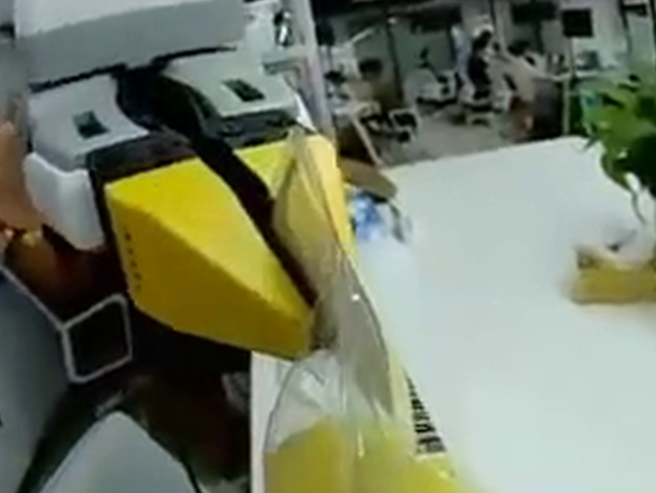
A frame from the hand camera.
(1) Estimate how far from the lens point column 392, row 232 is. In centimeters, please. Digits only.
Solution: 115.4
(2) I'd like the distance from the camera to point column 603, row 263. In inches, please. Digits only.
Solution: 25.9
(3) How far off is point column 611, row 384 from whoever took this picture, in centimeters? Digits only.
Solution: 50.5
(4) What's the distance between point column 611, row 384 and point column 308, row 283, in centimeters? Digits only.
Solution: 54.1
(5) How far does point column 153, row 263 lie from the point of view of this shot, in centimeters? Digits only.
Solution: 9.5
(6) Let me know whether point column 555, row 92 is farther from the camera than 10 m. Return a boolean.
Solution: False
